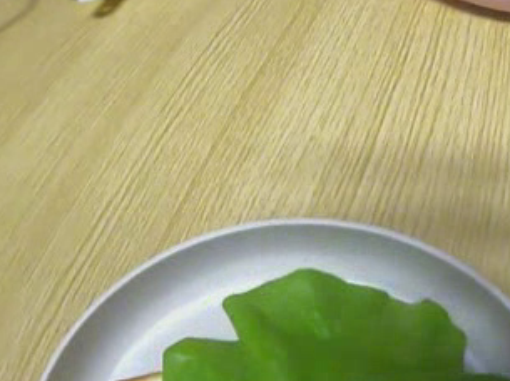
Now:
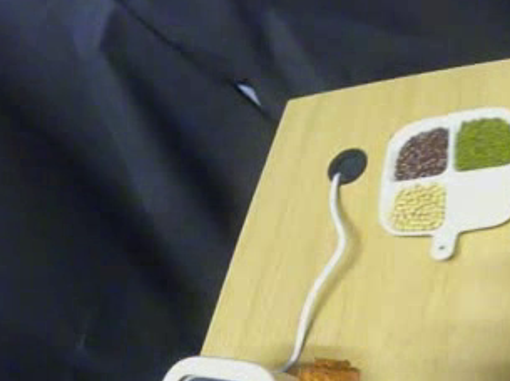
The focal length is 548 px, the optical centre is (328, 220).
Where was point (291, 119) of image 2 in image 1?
out of view
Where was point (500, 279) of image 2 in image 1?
[138, 36]
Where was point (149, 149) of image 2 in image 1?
out of view
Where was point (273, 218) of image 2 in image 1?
out of view
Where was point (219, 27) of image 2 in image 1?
out of view
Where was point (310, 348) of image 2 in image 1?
out of view
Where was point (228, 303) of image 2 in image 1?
out of view
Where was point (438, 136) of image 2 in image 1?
out of view
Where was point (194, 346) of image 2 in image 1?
out of view
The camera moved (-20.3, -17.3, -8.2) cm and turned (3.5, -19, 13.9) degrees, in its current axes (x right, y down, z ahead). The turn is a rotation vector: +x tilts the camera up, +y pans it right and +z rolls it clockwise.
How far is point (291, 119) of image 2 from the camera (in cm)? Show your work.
Same point in image 1: out of view, so can't triangulate
Estimated depth ≈ 80.0 cm
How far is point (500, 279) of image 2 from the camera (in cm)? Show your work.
Same point in image 1: (138, 36)
Lens distortion: too large to triangulate
Estimated depth ≈ 48.8 cm
